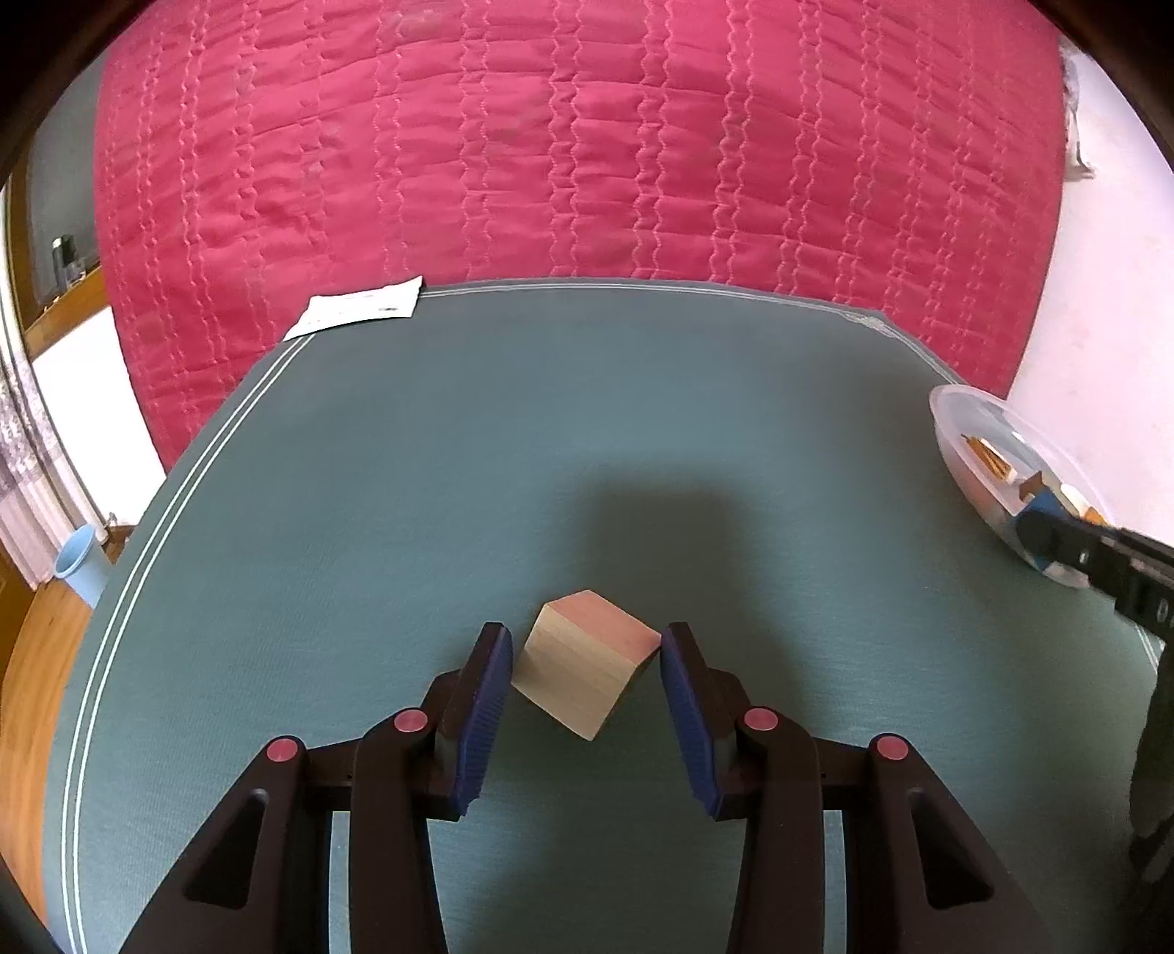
In this photo, the way the white paper slip must go, left or right, to reach the pale wooden cube at (582,664) is right.
In terms of distance from the viewer, the white paper slip is, compared with the pale wooden cube at (582,664), farther.
In this shot, the vertical image direction of the pale wooden cube at (582,664) with respect to the white paper slip is down.
